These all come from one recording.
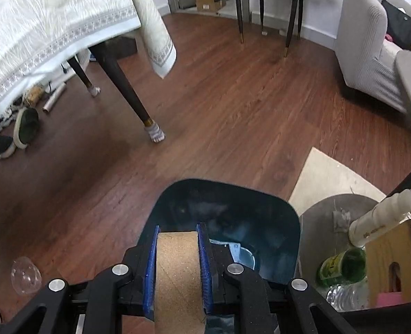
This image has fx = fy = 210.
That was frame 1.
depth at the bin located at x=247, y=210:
37.3 cm.
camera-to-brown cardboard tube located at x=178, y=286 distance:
8.4 cm.
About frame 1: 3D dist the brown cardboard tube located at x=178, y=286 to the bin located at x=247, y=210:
30.4 cm.
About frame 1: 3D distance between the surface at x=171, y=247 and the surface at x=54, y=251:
68.0 cm.
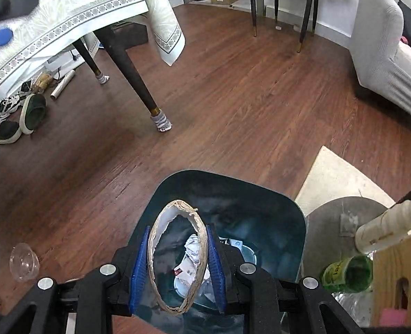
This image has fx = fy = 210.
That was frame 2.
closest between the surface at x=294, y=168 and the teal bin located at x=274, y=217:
The teal bin located at x=274, y=217.
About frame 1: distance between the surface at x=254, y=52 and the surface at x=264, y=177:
85.2 cm.
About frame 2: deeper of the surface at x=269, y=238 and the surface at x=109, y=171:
The surface at x=109, y=171.
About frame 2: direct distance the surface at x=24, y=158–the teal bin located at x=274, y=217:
104.9 cm.
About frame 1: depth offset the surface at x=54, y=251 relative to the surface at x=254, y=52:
-58.6 cm.
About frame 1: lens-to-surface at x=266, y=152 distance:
70.1 cm.
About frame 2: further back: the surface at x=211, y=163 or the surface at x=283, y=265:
The surface at x=211, y=163.
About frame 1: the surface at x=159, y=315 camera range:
7.7 cm.
